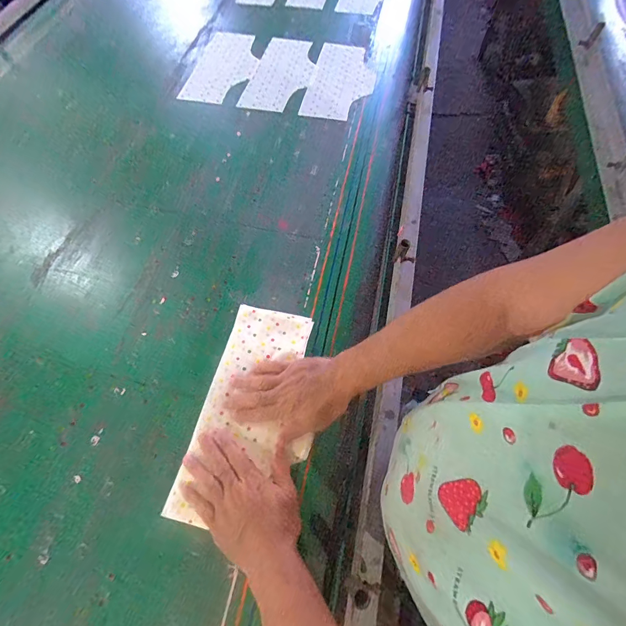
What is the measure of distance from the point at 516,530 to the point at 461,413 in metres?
0.108

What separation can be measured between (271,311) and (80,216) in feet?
1.574

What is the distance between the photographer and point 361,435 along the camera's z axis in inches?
21.32

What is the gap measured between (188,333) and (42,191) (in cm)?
52.4

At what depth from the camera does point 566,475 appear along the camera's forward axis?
0.759 feet

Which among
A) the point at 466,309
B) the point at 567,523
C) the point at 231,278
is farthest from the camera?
the point at 231,278

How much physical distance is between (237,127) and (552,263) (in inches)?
30.46

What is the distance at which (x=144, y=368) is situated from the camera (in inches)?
23.22

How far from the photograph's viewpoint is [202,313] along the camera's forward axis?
0.627 metres

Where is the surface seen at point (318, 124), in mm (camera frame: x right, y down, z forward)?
(13, -461, 856)

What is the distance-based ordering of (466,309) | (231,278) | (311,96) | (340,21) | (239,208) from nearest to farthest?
1. (466,309)
2. (231,278)
3. (239,208)
4. (311,96)
5. (340,21)

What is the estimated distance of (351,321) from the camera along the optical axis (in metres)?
0.651

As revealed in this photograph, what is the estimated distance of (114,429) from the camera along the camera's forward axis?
21.43 inches

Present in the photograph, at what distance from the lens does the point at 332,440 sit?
20.93 inches

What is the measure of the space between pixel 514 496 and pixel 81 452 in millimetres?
570

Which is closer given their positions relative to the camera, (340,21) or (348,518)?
(348,518)

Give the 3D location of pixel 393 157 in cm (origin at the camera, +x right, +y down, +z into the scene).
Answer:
(19.3, -37.3, 83.8)

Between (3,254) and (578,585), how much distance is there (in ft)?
3.200

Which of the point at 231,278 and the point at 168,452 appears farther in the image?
the point at 231,278

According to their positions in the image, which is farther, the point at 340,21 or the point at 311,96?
the point at 340,21

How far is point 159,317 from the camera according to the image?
0.623 meters

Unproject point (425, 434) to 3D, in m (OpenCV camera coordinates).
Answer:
(0.122, 0.132, 0.379)

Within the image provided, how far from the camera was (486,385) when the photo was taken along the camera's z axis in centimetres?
34.4
